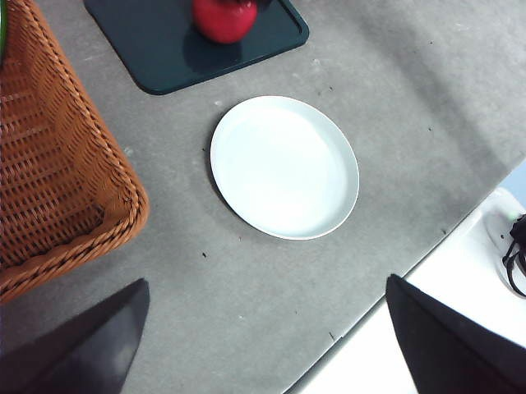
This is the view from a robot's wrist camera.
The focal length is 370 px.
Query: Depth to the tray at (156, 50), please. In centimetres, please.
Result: 45.6 centimetres
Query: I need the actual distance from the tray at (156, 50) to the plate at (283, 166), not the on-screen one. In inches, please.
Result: 8.3 inches
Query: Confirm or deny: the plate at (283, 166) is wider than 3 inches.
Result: yes
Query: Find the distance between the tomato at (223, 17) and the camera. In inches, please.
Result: 17.7 inches
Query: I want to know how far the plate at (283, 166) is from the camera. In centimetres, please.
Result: 45.4 centimetres
